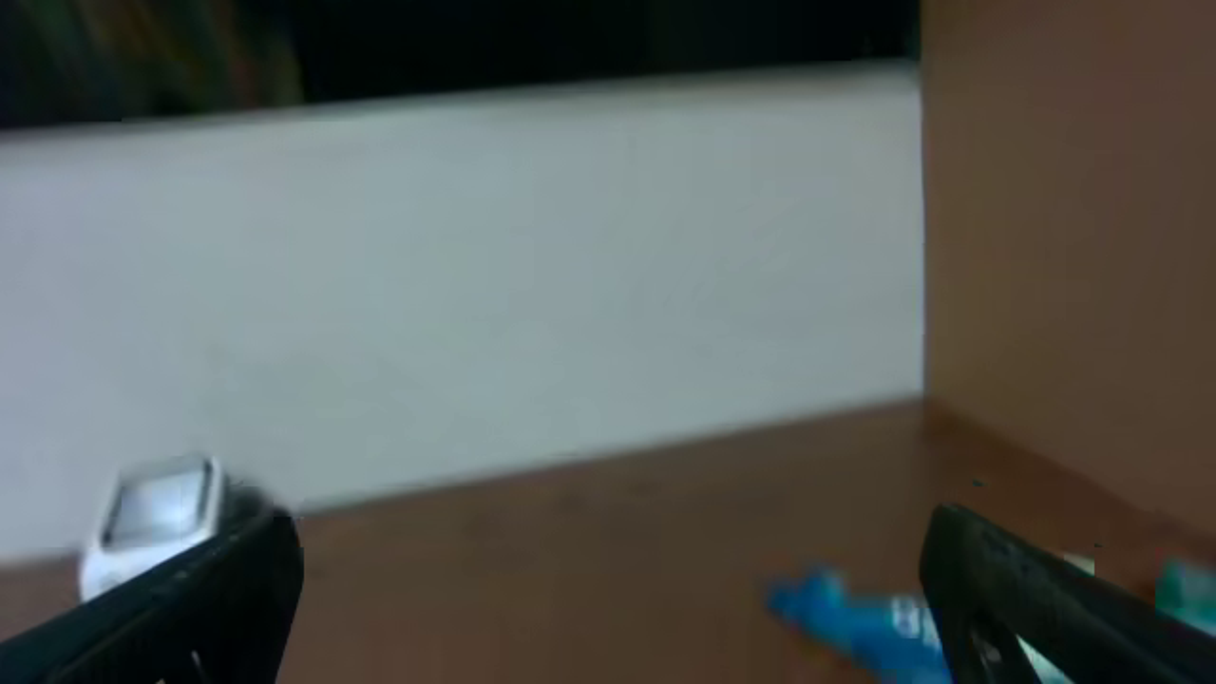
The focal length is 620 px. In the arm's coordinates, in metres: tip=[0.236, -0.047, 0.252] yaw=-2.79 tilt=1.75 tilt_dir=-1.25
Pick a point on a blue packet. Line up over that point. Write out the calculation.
Blue packet: pixel (855, 620)
Spot straight below the gripper: below the picture
Offset right in the picture ≈ 0.133 m
Offset up in the picture ≈ 0.249 m
Picture right, in the arm's axes = (cos(yaw), sin(yaw)) = (cos(-2.79), sin(-2.79)) = (-0.939, -0.344)
Picture up, in the arm's axes = (-sin(yaw), cos(yaw)) = (0.344, -0.939)
Move = offset right × picture right + offset up × picture up = 0.133 × (-0.939, -0.344) + 0.249 × (0.344, -0.939) = (-0.039, -0.280) m
New position = tip + move = (0.236, -0.047) + (-0.039, -0.280) = (0.197, -0.327) m
Length of the move = √((-0.039)² + (-0.280)²) = 0.283 m
Lined up before moving (within 0.02 m)? 0.283 ≥ 0.02, so no
